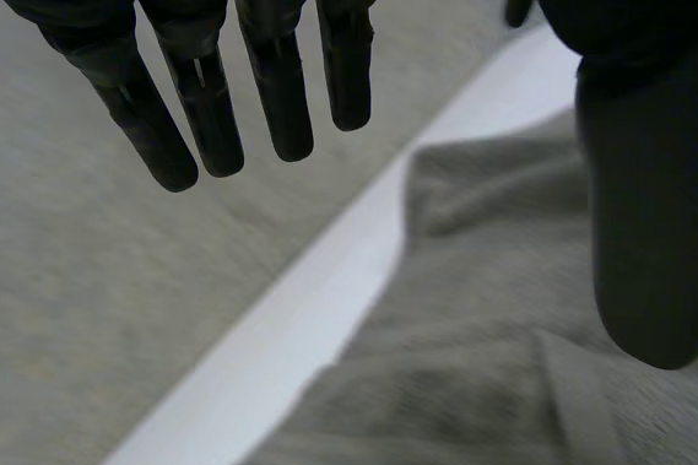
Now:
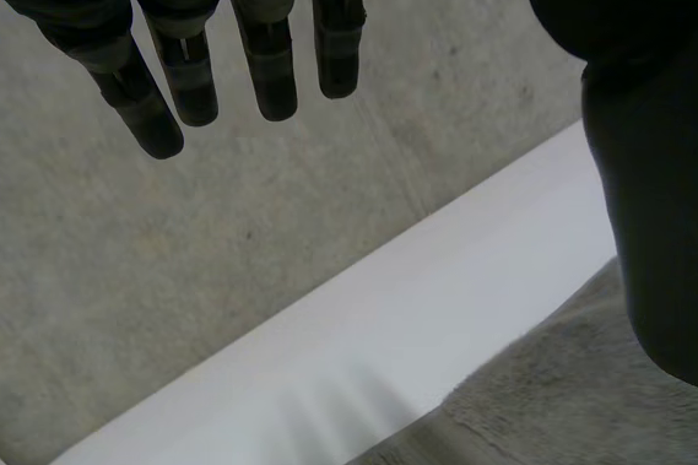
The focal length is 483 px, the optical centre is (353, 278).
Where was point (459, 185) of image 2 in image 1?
[303, 242]
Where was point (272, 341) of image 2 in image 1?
[165, 423]
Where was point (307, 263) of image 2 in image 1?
[186, 343]
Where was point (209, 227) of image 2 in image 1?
[88, 338]
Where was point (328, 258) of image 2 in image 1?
[203, 333]
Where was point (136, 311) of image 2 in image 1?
[38, 428]
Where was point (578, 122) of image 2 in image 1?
[390, 165]
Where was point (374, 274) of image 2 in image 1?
[240, 342]
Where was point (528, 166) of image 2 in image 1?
[351, 216]
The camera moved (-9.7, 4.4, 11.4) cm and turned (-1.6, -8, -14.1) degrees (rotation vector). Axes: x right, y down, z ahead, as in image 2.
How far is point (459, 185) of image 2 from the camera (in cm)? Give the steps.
Same point in image 1: (303, 242)
Lens distortion: small
Corrected for the turn = (303, 242) rotated by (1.6, 8, 14.1) degrees = (382, 226)
Shift in x = 382 - 459 = -77 px
Pixels from centre = 382 - 353 = 29 px
Depth = (focal length * move right - pixels from centre * move ahead) / shift = (483 * (-9.7) - 29 * 11.4) / (-77) = (-4685.1 - 330.6) / (-77) = -5015.7 / (-77) = 65.1 cm
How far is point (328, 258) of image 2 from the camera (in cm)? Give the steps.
Same point in image 1: (203, 333)
Lens distortion: small
Corrected for the turn = (203, 333) rotated by (1.6, 8, 14.1) degrees = (267, 289)
Shift in x = 267 - 328 = -61 px
Pixels from centre = 267 - 353 = -86 px
Depth = (focal length * move right - pixels from centre * move ahead) / shift = (483 * (-9.7) - (-86) * 11.4) / (-61) = (-4685.1 - (-980.4)) / (-61) = -3704.7 / (-61) = 60.7 cm
